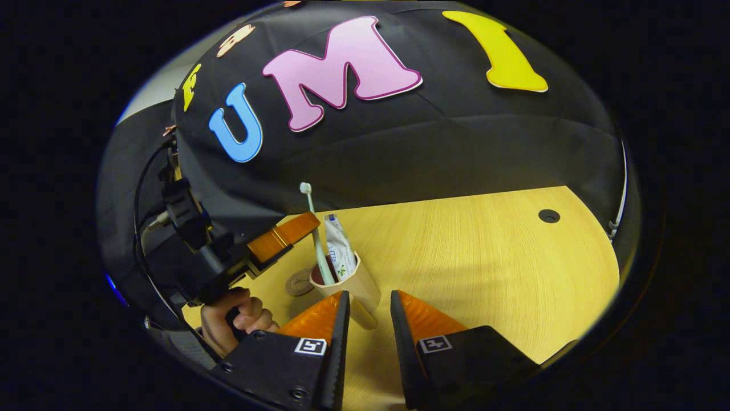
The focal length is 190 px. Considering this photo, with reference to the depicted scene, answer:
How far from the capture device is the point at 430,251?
29.7cm

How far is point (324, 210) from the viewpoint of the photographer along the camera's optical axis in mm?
649

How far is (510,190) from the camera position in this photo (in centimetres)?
36.8

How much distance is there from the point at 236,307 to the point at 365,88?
471 millimetres

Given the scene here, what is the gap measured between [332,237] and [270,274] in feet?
0.989

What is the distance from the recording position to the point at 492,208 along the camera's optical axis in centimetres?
33.2

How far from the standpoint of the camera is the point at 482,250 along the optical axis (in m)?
0.249

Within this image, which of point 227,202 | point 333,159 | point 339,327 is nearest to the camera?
point 339,327

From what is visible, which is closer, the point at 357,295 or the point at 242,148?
the point at 357,295

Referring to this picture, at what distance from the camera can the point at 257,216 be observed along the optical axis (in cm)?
78.6

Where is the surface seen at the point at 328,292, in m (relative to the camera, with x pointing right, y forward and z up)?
(-0.040, 0.177, -0.100)

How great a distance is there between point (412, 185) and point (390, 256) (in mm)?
234

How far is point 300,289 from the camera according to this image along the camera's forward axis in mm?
315

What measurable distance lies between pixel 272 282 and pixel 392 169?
0.431 metres

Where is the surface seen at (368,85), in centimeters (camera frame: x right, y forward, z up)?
(0.5, 30.9, 30.2)

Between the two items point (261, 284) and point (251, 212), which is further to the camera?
point (251, 212)

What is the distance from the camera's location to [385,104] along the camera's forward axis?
33.3 cm

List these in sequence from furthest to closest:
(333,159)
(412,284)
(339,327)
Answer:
1. (333,159)
2. (412,284)
3. (339,327)

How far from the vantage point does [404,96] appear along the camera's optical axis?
30.7 cm

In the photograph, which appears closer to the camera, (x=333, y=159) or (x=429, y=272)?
(x=429, y=272)

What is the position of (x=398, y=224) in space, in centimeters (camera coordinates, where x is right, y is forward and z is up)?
(7.3, 41.4, -3.7)

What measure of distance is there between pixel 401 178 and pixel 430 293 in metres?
0.329

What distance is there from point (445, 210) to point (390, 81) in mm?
349
